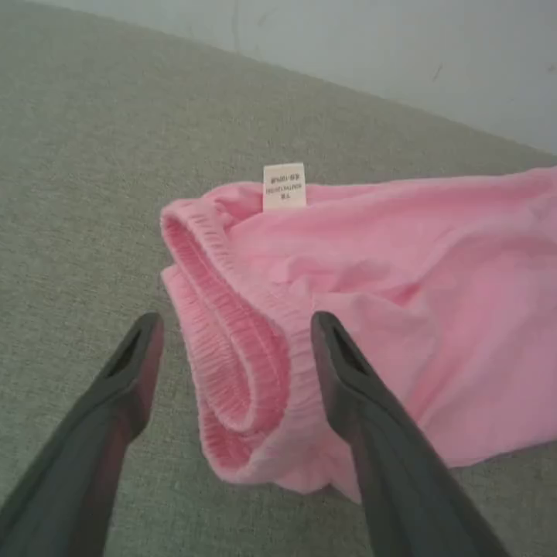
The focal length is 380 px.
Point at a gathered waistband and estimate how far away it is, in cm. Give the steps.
Location: (231, 349)
Edge pixels: (221, 229), (280, 475)
Size in pixels = √((280 − 221)² + (475 − 229)²) = 253 px
Real size ≈ 9.0 cm
Depth = focal length × real size / size in pixels = 380 × 9.0 / 253 = 13.5 cm
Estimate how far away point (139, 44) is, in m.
0.345
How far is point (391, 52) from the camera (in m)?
0.476
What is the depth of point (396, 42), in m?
0.465
